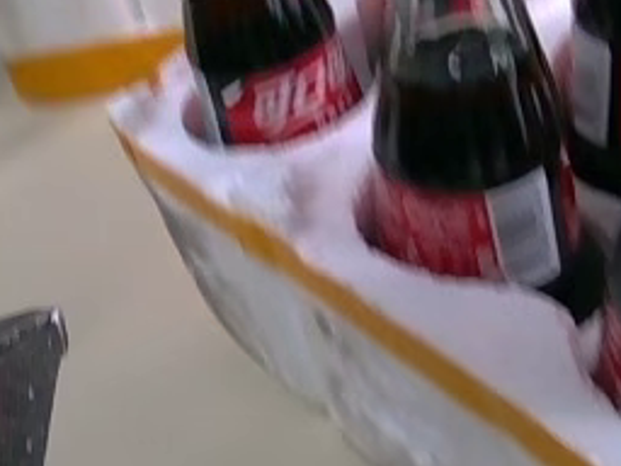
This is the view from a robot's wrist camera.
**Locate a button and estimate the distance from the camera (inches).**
not in frame

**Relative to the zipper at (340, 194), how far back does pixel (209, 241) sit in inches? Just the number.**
not visible

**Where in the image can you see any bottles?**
(474, 154)

